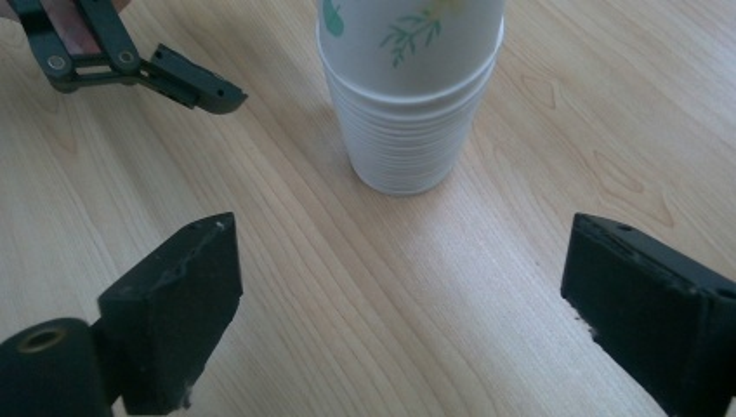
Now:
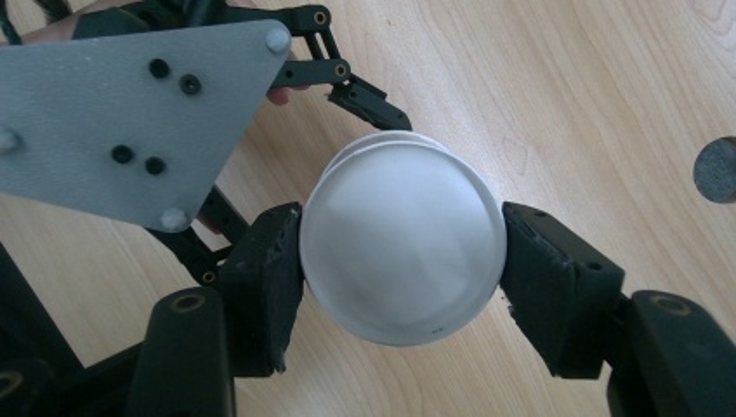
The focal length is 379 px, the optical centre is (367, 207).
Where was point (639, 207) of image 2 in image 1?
[700, 121]
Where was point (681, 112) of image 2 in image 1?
[703, 25]
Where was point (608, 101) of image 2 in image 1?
[620, 28]
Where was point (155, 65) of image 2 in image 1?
moved
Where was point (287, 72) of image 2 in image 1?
moved
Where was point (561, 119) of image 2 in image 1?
[576, 49]
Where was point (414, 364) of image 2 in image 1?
[471, 356]
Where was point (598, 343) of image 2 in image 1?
on the gripper
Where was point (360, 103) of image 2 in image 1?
moved
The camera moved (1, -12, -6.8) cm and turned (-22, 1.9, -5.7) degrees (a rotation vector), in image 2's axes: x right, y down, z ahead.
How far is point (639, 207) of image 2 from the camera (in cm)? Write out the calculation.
Same point in image 1: (700, 121)
Lens distortion: small
With the camera's turn undone = (700, 121) rotated by (22, -1.9, 5.7) degrees = (745, -9)
Shift in y = -9 - 207 = -216 px
Pixels from centre = -9 - 207 = -216 px
Depth = (focal length * move down - pixels from centre * move ahead) / shift = (379 * (-12) - (-216) * (-6.8)) / (-216) = (-4548 - 1468.8) / (-216) = -6016.8 / (-216) = 27.9 cm
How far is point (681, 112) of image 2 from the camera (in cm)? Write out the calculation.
Same point in image 1: (703, 25)
Lens distortion: small
With the camera's turn undone = (703, 25) rotated by (22, -1.9, 5.7) degrees = (806, -146)
Shift in y = -146 - 112 = -258 px
Pixels from centre = -146 - 207 = -353 px
Depth = (focal length * move down - pixels from centre * move ahead) / shift = (379 * (-12) - (-353) * (-6.8)) / (-258) = (-4548 - 2400.4) / (-258) = -6948.4 / (-258) = 26.9 cm
